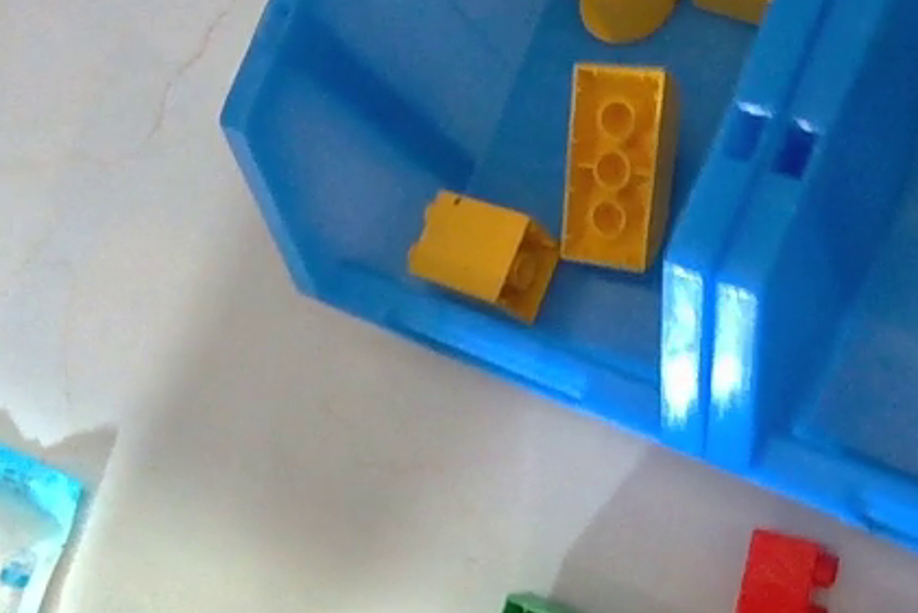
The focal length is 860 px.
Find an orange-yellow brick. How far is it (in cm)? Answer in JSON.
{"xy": [624, 121], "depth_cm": 28.7}
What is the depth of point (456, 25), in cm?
29.3
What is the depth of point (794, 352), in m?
0.223
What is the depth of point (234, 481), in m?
0.362
